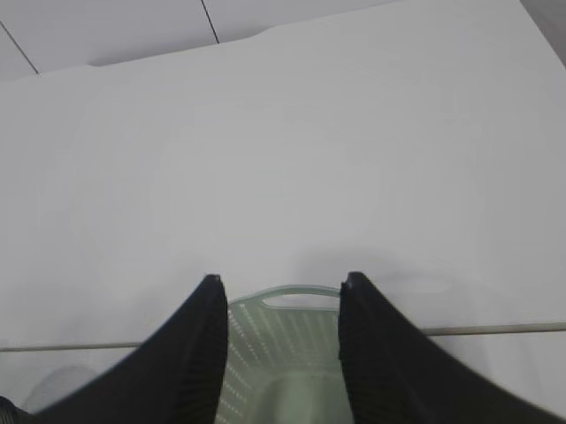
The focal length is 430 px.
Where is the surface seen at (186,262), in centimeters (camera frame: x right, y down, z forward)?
(-10.7, 7.4, 47.2)

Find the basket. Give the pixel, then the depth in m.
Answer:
(283, 353), 0.356 m

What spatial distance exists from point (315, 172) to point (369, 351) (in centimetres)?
43.3

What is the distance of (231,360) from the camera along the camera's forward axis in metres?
0.331

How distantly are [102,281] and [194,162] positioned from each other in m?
0.191

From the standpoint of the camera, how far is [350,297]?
0.101 metres

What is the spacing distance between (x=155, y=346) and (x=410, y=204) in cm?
39.9

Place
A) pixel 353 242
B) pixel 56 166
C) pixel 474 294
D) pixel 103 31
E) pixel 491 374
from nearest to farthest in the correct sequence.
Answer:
pixel 491 374 < pixel 474 294 < pixel 353 242 < pixel 56 166 < pixel 103 31

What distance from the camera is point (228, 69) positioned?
2.400ft

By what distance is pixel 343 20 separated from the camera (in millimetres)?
744

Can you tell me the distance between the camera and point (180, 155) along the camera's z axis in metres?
0.606

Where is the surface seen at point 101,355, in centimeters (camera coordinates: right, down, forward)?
(-17.7, 15.5, 42.1)

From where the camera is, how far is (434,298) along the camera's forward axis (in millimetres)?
375

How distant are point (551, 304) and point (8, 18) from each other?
0.980 meters

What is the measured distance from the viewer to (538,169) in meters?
0.438

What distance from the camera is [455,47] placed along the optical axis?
0.610m

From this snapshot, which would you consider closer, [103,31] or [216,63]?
[216,63]
